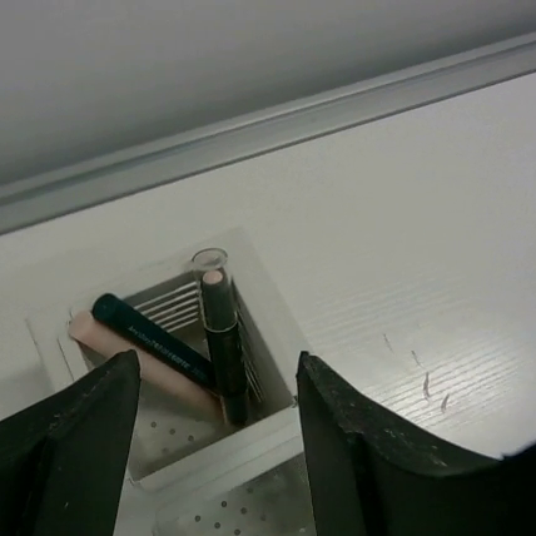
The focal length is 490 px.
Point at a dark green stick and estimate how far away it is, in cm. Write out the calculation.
Position in the image: (150, 340)
Edges: (95, 301), (214, 380)
Apparent size = √((214 − 95)² + (380 − 301)²) = 143 px
Real size ≈ 6.7 cm
Depth = focal length × real size / apparent size = 490 × 6.7 / 143 = 23.0 cm
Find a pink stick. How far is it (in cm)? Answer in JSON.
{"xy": [149, 366], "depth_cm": 22.3}
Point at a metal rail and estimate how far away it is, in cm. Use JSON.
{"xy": [212, 132], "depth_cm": 41.9}
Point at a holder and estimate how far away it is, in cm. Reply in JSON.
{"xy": [212, 462], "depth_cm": 19.9}
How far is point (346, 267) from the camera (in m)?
0.37
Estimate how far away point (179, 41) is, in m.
0.35
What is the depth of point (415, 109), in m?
0.42
